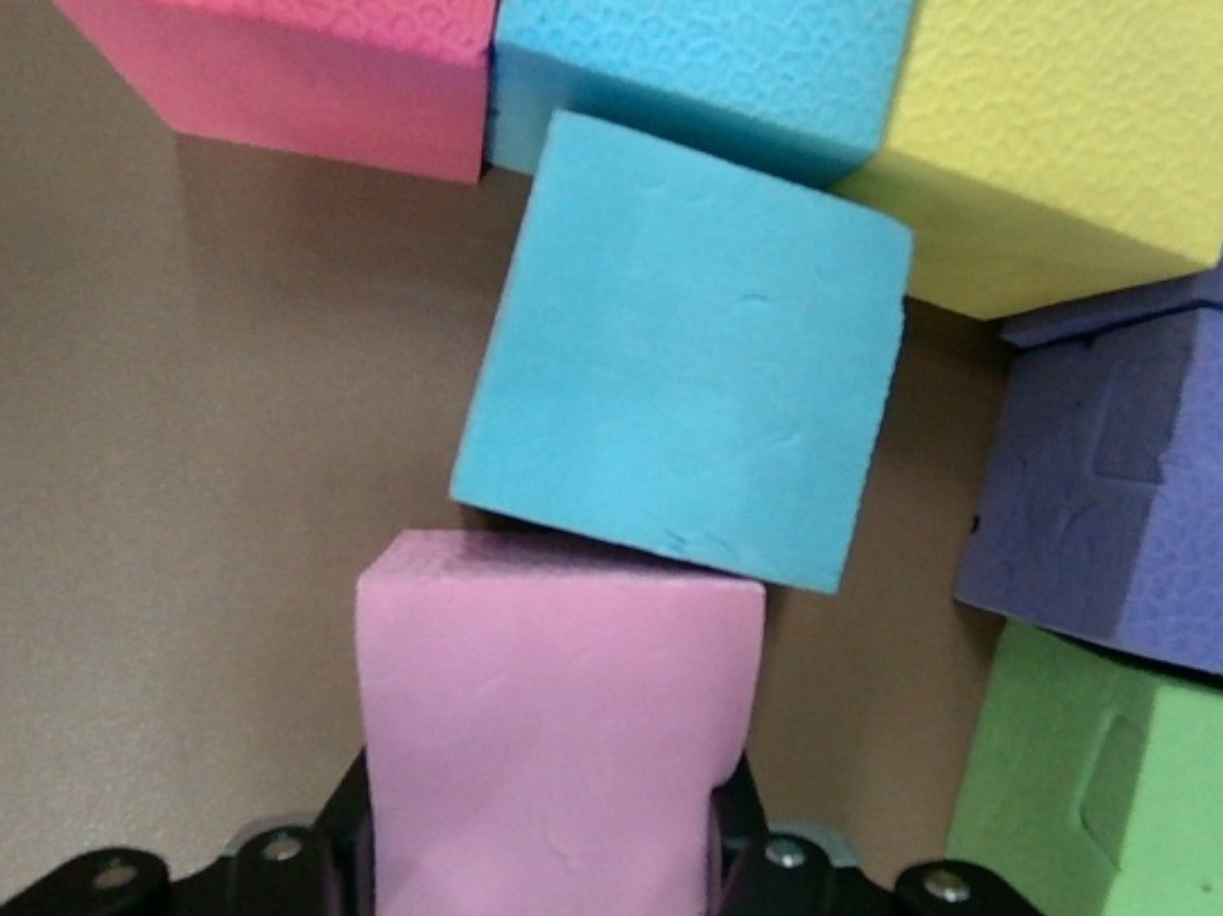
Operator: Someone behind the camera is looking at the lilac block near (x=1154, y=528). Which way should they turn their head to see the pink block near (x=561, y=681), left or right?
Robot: left
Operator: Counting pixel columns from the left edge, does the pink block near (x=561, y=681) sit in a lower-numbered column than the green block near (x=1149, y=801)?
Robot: yes
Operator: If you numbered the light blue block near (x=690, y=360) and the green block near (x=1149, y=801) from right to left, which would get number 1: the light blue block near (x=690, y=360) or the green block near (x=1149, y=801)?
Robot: the green block
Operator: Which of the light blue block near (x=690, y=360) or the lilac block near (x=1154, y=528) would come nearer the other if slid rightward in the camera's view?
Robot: the light blue block
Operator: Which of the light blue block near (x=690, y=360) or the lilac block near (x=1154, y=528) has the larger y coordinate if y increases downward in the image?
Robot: the lilac block
